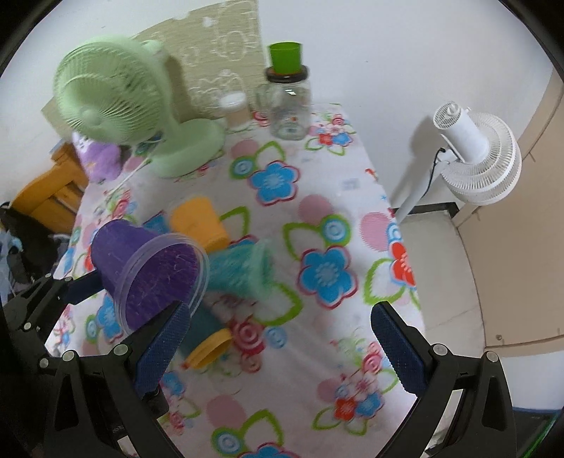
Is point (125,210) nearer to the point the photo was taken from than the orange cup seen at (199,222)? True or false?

false

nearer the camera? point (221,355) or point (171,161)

point (221,355)

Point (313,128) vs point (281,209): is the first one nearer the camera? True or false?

false

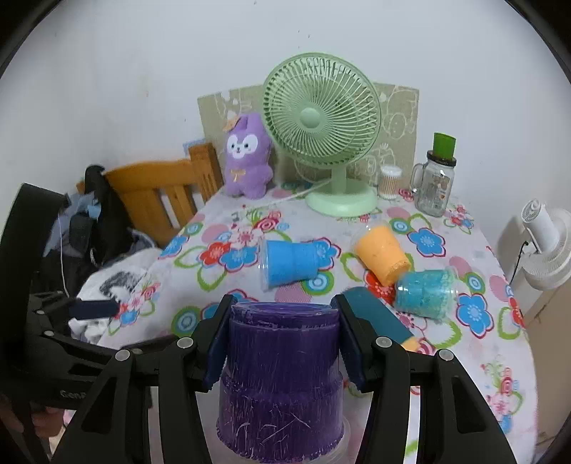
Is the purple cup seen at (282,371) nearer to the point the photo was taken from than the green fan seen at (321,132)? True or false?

true

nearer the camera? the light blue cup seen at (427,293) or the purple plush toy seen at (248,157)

light blue cup

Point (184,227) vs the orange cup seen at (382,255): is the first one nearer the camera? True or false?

false

